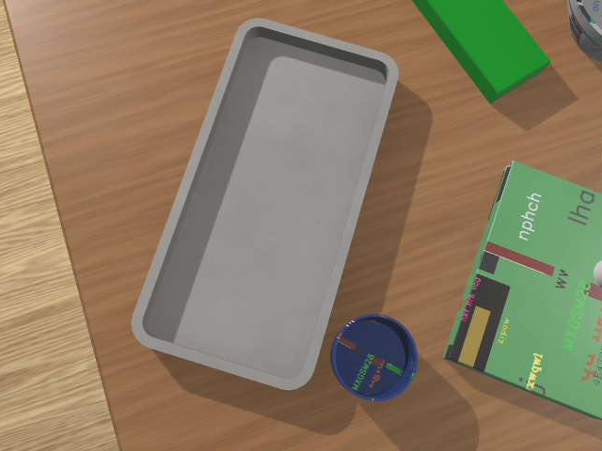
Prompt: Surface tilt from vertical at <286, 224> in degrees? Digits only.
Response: 90

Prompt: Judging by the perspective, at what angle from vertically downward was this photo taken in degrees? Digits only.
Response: 13

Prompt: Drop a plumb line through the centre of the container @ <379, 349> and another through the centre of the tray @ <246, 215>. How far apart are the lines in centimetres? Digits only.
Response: 9.4

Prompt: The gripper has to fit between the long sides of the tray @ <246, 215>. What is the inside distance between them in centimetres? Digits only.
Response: 7.9

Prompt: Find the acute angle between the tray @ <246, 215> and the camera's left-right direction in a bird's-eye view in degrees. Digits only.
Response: 73

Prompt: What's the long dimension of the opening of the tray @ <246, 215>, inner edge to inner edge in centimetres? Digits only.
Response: 17.1

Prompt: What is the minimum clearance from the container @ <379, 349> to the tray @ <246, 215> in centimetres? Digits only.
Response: 0.5

